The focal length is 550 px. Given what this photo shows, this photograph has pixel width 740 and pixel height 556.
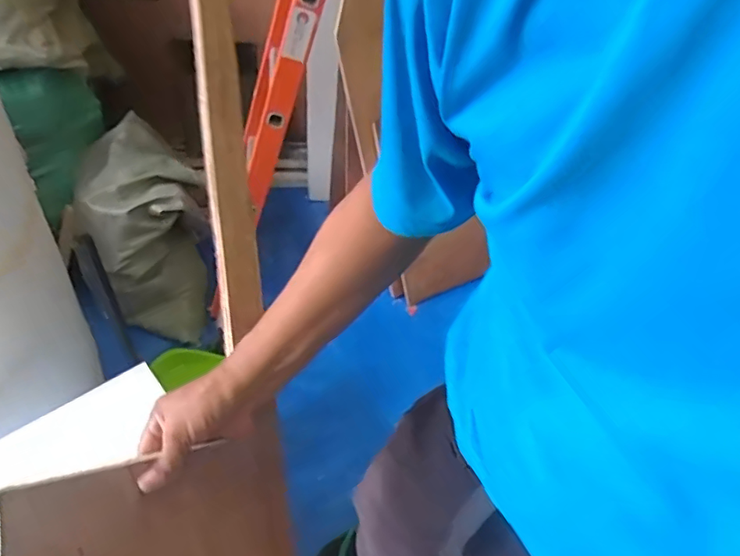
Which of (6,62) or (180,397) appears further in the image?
(6,62)

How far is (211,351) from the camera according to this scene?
156.5 centimetres

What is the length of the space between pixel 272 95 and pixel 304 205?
0.882m

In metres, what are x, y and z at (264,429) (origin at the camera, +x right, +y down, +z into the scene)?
(-0.107, 0.153, 0.557)

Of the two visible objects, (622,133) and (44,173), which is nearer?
(622,133)

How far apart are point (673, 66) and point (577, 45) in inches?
1.60

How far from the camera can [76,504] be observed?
46.0 cm

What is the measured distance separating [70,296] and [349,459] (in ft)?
2.675

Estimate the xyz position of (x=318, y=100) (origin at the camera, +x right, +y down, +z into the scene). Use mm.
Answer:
(-171, -595, 1850)

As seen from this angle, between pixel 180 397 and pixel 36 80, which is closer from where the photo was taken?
pixel 180 397

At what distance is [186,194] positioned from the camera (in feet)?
5.030

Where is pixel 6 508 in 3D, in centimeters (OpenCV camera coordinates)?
(-28.4, 18.0, 43.1)

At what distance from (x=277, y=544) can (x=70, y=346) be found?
1.096 m

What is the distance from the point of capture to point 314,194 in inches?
80.32

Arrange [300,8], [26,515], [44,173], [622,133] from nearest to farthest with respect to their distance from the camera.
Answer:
[622,133]
[26,515]
[300,8]
[44,173]

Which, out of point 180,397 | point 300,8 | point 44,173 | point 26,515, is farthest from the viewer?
point 44,173

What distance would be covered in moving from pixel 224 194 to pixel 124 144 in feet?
3.816

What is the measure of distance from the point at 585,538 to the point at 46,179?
64.88 inches

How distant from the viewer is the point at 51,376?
137.5 centimetres

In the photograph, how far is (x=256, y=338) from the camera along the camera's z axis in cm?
51.1

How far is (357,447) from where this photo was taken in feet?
4.415

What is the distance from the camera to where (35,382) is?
4.386 feet

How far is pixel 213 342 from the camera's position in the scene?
1.571 m
